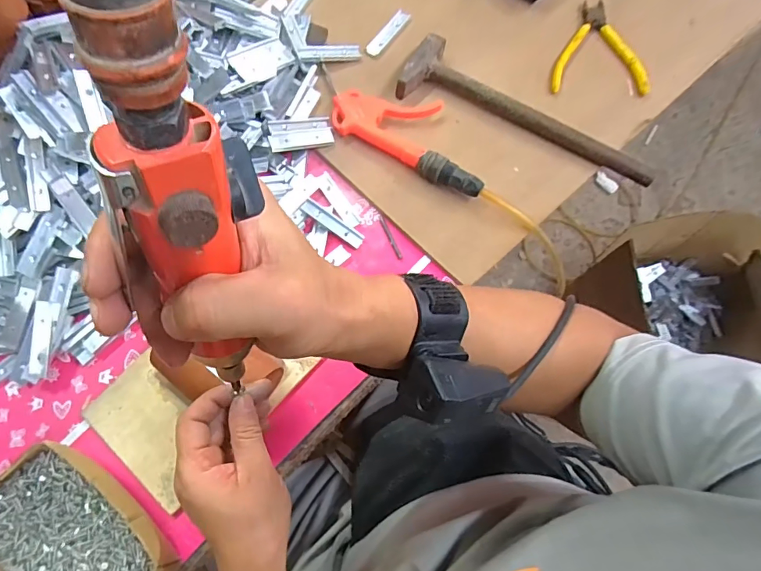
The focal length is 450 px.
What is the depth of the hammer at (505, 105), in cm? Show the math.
Edges: (395, 87), (653, 178)
Physical size across the view ≈ 32.5 cm
Size in pixels = √((653 − 395)² + (178 − 87)²) = 274 px
Distance = focal length × physical size ÷ size in pixels = 450 × 32.5 ÷ 274 = 53.4 cm
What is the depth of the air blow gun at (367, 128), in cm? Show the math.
Edges: (332, 105), (484, 185)
Physical size across the view ≈ 20.3 cm
Size in pixels = √((484 − 332)² + (185 − 105)²) = 172 px
Distance = focal length × physical size ÷ size in pixels = 450 × 20.3 ÷ 172 = 53.1 cm
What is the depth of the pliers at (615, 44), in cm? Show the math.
Edges: (549, 83), (650, 83)
Physical size across the view ≈ 12.5 cm
Size in pixels = 650 − 549 = 101 px
Distance = focal length × physical size ÷ size in pixels = 450 × 12.5 ÷ 101 = 55.7 cm
